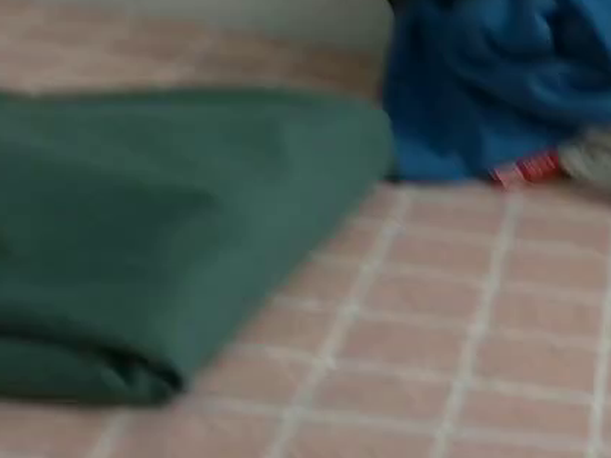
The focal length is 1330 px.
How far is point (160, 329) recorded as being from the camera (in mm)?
418

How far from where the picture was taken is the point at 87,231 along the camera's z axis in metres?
0.460

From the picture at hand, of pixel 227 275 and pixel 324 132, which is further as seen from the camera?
pixel 324 132

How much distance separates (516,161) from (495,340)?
0.489 ft

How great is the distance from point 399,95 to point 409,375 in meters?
0.197

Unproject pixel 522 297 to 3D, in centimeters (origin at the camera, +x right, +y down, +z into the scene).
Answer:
(8.3, 2.6, 51.3)

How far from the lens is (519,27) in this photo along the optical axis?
57.3 cm

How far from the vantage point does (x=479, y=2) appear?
0.585 meters

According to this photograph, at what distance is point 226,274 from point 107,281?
37mm

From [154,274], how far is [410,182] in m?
0.200

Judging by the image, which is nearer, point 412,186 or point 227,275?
point 227,275

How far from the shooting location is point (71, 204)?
468 millimetres

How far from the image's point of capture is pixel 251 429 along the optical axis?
422mm

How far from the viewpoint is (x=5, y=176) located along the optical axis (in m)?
0.475

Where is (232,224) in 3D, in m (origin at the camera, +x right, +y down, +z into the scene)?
(-0.024, -0.001, 0.463)

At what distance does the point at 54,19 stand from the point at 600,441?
0.464 meters

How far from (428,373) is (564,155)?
19.2 cm

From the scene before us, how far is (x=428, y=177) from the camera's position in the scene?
607 mm

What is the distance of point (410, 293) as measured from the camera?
511mm

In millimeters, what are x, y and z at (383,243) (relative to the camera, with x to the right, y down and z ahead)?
(31, 6, 549)
